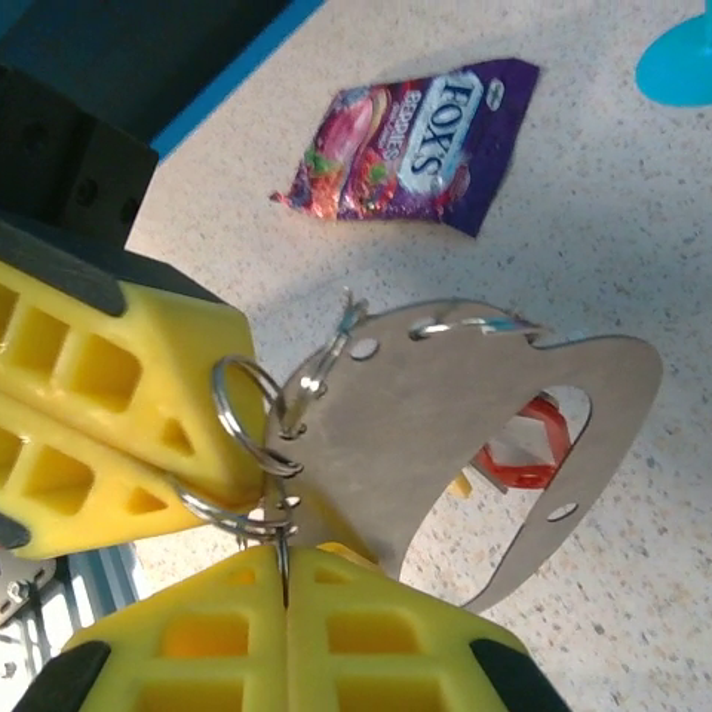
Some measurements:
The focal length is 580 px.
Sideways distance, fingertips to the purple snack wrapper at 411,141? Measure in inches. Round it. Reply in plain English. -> Measured left/right from the fingertips, the purple snack wrapper at 411,141 sits 3 inches right.
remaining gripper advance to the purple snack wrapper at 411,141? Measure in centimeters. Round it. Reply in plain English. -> The approach depth from the fingertips to the purple snack wrapper at 411,141 is about 33 centimeters.
